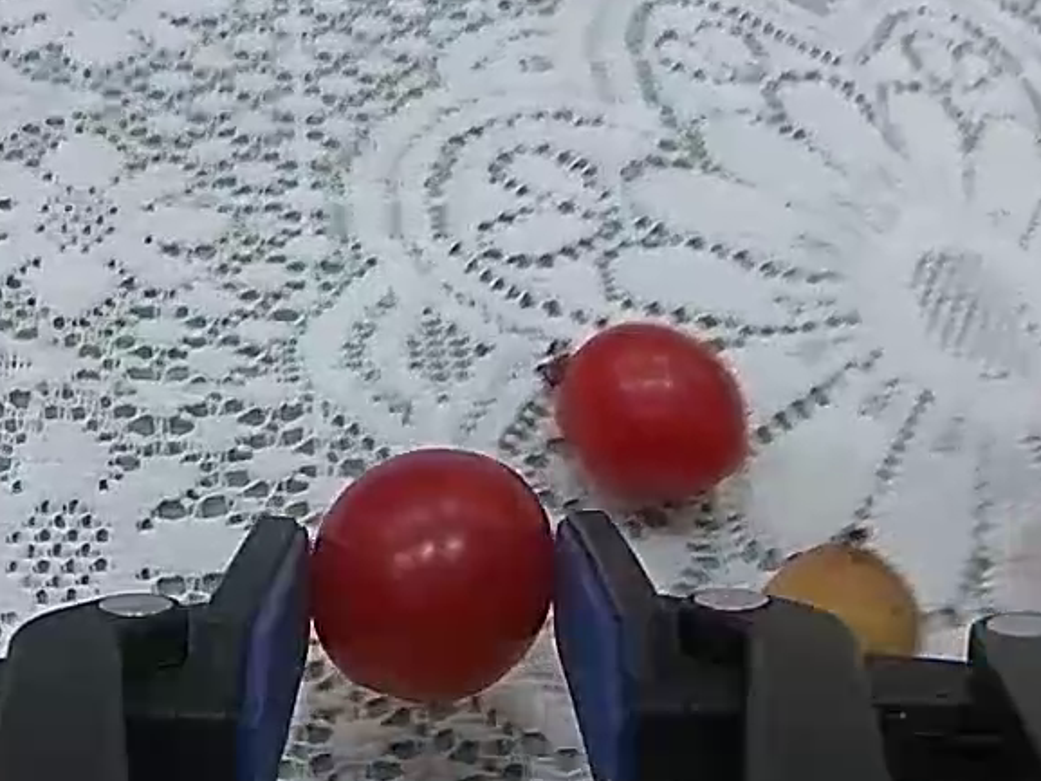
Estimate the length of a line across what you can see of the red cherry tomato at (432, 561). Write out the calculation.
Real size ≈ 3.0 cm
Endpoints: (432, 450), (432, 702)
Size in the image = 702 - 450 = 252 px
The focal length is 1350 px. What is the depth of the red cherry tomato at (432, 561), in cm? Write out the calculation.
Distance from the camera = focal length × real size / size in the image = 1350 × 3.0 / 252 = 16.1 cm
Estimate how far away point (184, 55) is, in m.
0.29
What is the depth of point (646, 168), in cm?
28.4
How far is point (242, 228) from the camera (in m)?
0.26
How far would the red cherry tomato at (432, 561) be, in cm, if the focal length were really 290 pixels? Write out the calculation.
Distance from the camera = focal length × real size / size in the image = 290 × 3.0 / 252 = 3.5 cm
